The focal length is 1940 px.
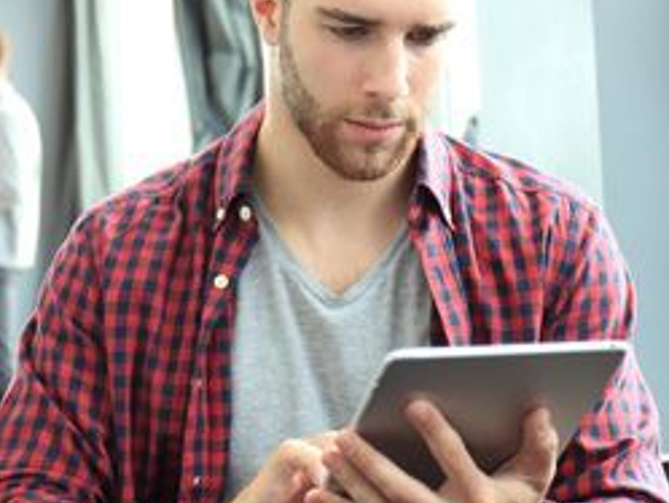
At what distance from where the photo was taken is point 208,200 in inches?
60.2

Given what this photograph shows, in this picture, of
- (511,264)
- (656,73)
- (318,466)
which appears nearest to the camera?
(318,466)

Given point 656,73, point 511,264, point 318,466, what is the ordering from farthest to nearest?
point 656,73 → point 511,264 → point 318,466

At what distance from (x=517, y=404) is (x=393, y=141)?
0.32 meters

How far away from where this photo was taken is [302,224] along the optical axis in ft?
5.01

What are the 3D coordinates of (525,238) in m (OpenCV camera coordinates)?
(0.15, -0.01, 1.48)

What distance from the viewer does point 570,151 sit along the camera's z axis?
319cm

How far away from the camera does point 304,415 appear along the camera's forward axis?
144cm

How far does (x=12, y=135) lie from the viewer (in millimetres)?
5464

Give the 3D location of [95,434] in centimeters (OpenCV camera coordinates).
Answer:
(-18, 14, 144)

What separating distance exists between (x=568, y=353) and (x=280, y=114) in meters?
0.46

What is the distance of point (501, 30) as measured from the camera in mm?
3433

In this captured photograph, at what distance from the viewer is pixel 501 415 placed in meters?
1.21

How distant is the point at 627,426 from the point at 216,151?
0.40m

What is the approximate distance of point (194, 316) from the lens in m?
1.46

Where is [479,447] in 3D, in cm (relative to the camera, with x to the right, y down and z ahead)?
(9, 13, 124)

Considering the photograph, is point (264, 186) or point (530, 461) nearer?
point (530, 461)

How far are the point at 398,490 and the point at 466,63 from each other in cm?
306

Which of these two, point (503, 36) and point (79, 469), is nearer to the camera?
point (79, 469)

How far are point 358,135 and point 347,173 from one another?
0.03 meters

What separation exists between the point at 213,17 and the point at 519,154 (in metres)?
2.05

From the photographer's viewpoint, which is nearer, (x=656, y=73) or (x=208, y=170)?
(x=208, y=170)

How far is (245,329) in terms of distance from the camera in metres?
1.47
